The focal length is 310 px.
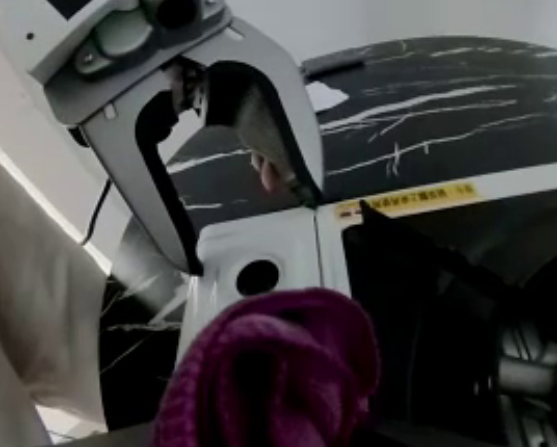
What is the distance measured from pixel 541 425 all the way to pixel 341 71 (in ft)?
1.705

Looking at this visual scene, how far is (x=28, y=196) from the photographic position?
9.11 inches

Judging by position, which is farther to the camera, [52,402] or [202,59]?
[52,402]

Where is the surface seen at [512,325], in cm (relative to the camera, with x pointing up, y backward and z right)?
(-3.9, -10.4, 9.4)

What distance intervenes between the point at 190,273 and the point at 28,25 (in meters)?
0.134

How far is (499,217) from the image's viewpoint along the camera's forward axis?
13.8 centimetres

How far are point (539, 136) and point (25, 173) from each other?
83.2cm

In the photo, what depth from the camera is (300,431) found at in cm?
7.3

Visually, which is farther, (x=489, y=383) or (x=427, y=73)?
(x=427, y=73)

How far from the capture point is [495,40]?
45.8 centimetres

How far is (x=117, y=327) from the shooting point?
0.865ft

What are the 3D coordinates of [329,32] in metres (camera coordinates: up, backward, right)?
(0.572, -0.867, 0.148)

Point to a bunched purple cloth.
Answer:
(262,406)

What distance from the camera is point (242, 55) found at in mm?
157

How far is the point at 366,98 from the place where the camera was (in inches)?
16.20

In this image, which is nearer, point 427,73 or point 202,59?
point 202,59

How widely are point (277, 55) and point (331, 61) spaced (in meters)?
0.406

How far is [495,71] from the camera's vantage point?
385 millimetres
